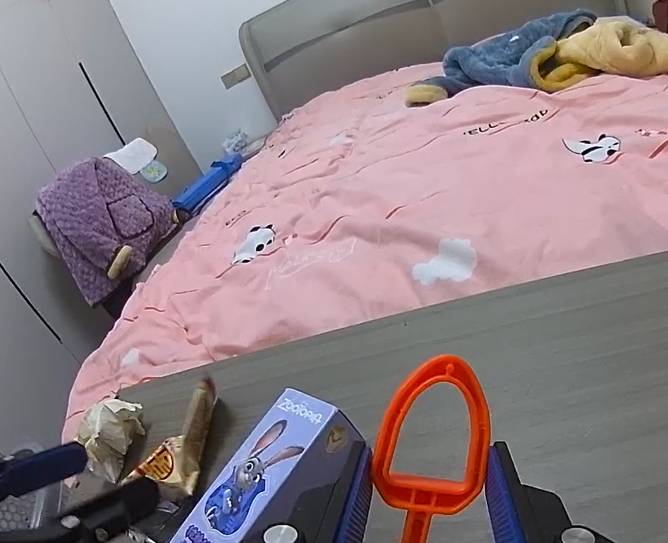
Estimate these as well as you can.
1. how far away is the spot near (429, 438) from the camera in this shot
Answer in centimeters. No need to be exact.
20 centimetres
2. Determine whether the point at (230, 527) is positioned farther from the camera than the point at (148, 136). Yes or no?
no
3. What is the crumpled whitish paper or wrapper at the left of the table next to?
It is next to a gold and brown snack wrapper.
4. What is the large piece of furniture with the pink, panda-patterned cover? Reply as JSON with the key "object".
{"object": "bed"}
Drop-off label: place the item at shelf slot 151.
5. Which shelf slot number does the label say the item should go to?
The label says the item should go to shelf slot 151.
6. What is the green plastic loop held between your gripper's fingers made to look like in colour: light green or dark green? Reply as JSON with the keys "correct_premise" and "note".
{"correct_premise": false, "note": "The plastic loop between the gripper's fingers is orange, not green."}
